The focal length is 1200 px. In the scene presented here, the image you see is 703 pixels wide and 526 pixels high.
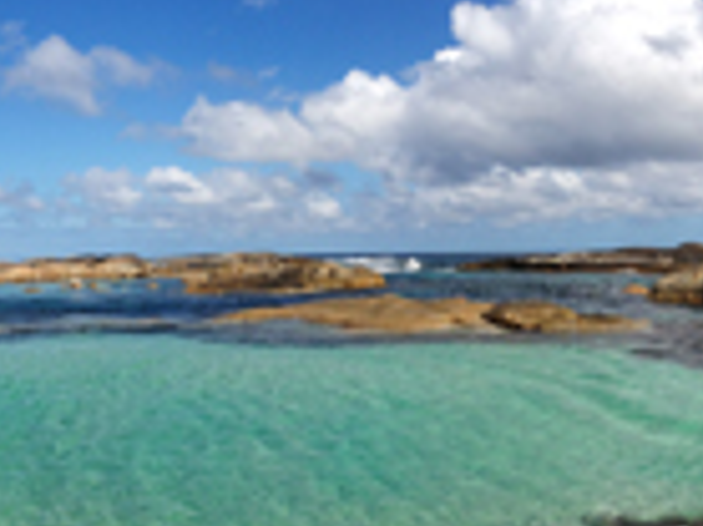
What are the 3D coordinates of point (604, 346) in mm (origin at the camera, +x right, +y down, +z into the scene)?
(5035, 1772, 25832)

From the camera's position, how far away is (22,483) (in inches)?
456

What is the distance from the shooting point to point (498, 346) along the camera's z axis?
1019 inches

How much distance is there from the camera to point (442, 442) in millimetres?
13953

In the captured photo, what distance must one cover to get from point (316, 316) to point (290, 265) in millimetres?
28036

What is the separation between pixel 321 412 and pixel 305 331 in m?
13.9

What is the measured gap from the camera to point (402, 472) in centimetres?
1216

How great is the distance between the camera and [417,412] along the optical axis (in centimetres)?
1642

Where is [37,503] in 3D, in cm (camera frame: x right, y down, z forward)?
(-295, 219, 1069)

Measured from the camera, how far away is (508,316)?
30714mm

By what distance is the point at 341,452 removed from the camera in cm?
1332

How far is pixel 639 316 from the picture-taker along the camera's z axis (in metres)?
34.9

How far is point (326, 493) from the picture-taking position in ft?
36.7

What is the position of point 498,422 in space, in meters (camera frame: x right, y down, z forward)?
(1.70, 2.03, 15.43)
